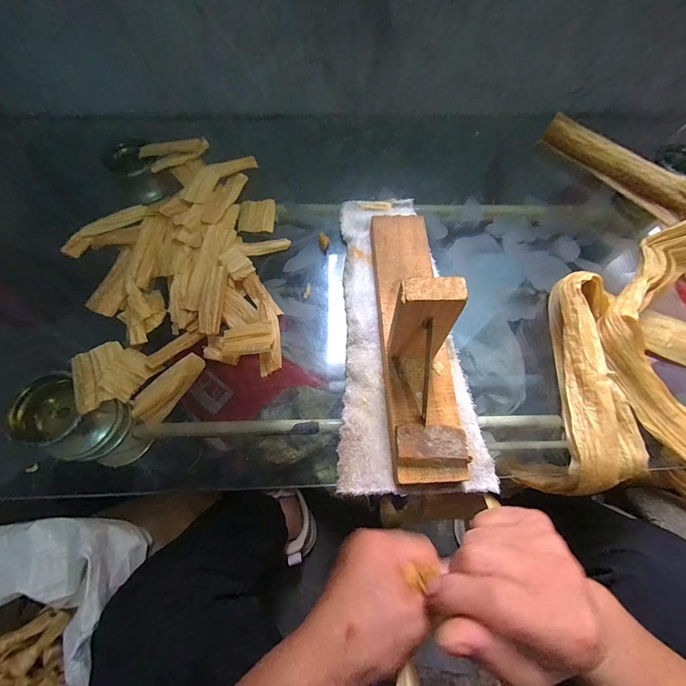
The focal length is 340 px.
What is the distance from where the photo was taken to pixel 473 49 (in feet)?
1.416

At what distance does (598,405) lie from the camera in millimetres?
293

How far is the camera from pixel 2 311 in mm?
455

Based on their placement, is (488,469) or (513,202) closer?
(488,469)

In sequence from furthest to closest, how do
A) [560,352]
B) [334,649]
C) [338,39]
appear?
[338,39] > [560,352] > [334,649]

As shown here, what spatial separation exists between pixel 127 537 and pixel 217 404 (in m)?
0.241

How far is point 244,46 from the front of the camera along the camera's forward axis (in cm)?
42.1

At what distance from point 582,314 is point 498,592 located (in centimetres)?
25.2

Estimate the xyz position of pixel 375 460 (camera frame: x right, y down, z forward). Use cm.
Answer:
(2.8, 10.2, 29.3)

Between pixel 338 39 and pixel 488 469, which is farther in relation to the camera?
pixel 338 39

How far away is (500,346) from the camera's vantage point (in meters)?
0.639

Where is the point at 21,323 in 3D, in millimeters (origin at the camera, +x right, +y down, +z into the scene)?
(-454, -28, 476)

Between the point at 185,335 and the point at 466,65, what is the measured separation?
49.5 cm

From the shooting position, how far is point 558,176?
1.670 feet

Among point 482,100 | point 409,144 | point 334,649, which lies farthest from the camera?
point 409,144

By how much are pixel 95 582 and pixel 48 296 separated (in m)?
0.423

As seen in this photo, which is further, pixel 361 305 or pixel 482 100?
pixel 482 100

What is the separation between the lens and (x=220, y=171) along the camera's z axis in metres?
0.418

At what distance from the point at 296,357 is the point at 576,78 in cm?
56.5

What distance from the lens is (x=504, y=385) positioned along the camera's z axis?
24.89 inches

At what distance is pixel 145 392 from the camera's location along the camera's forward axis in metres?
0.313

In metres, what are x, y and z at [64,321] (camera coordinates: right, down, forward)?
(-0.439, -0.034, 0.532)

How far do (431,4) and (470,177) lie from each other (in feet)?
0.812
